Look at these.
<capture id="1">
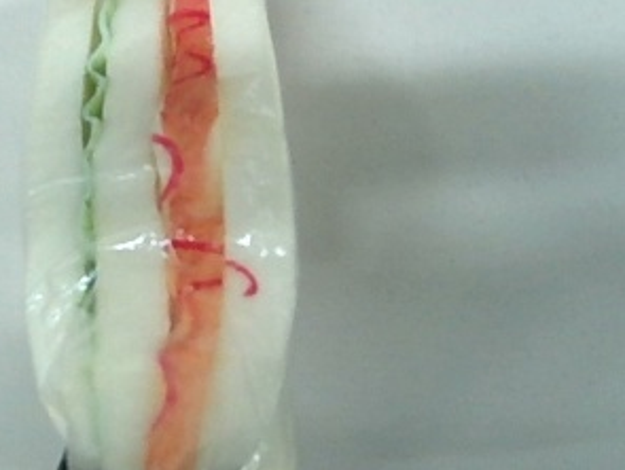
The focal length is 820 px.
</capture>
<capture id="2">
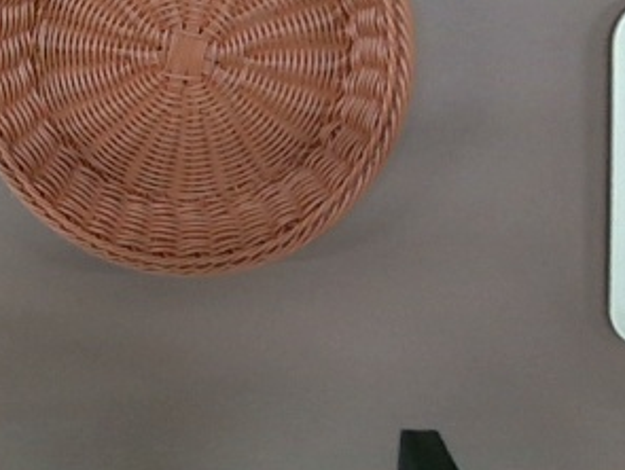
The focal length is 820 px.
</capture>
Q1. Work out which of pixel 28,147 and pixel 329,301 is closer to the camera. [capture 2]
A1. pixel 28,147

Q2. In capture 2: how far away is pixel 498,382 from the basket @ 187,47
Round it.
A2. approximately 14in

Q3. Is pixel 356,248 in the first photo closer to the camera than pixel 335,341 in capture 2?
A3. yes

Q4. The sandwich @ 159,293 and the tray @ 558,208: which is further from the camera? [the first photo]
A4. the tray

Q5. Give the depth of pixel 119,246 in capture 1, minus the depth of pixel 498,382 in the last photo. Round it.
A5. -21in

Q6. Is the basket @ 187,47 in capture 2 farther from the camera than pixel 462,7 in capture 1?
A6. yes

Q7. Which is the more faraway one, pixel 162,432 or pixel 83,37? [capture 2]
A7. pixel 162,432

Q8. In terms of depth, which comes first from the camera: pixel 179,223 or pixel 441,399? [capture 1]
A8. pixel 179,223

